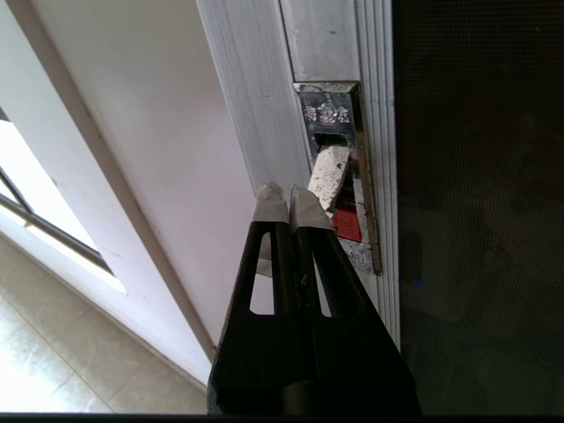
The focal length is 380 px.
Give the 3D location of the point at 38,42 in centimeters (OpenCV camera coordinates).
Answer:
(-43.5, -30.3, 64.6)

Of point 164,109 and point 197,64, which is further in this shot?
point 164,109

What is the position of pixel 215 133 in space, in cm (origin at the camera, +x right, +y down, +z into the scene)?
(-9.2, -10.8, 51.8)

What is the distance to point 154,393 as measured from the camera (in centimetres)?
164.3

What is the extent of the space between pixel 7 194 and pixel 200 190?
81.86 inches

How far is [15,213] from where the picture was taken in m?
2.123

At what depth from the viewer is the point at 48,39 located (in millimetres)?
645

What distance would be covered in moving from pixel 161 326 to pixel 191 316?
1.108 ft

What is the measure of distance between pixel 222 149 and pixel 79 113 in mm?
392

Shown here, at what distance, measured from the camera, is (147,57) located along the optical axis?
50.8 cm

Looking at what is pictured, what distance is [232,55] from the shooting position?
15.5cm

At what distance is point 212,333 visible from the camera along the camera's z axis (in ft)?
3.720

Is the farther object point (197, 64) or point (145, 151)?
point (145, 151)

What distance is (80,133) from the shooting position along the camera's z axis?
75.1 centimetres

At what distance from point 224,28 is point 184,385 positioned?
1.765 meters

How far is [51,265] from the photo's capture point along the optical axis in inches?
88.01

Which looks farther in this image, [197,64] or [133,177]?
[133,177]
